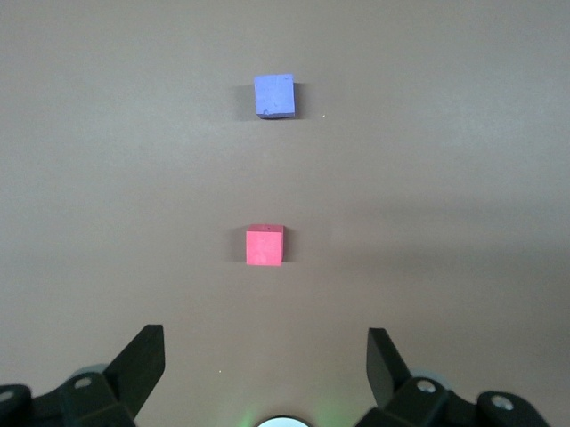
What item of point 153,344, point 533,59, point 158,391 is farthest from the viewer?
point 158,391

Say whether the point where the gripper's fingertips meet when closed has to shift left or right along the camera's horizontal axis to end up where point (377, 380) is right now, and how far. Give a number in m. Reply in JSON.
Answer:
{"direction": "right", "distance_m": 0.046}

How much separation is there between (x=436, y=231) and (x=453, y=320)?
0.179 meters

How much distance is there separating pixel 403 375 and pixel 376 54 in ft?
1.902

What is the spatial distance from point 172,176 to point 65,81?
0.813 ft

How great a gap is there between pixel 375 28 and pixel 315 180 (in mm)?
272

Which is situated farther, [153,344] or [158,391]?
[158,391]

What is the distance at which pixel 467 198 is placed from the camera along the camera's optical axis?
616mm

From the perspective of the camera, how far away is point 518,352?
661 millimetres

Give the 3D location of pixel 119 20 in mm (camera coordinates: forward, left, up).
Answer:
(584, 287, 336)

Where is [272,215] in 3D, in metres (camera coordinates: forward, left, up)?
(0.632, 0.029, 0.003)

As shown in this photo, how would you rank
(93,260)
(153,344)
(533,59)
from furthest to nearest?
(93,260) > (533,59) > (153,344)

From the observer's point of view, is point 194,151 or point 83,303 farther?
point 83,303

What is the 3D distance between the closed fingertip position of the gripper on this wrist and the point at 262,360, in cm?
56.5

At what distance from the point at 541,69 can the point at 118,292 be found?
2.809 ft

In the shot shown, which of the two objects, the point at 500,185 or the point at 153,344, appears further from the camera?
the point at 500,185

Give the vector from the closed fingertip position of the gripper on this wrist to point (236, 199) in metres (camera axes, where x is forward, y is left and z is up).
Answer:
(0.465, 0.083, 0.094)

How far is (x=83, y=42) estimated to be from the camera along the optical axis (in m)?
0.592

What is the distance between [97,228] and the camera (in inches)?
25.46

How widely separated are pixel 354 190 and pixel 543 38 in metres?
0.396

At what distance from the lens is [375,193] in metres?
0.619

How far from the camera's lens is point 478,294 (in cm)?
64.4

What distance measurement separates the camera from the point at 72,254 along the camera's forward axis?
65.7 centimetres

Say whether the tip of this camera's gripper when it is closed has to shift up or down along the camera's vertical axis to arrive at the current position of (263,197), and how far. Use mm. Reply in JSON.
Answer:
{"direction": "up", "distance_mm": 97}

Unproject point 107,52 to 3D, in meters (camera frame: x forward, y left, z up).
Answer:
(0.593, 0.313, 0.287)

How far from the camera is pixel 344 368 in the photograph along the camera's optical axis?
67.9cm

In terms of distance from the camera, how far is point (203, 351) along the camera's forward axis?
68.3cm
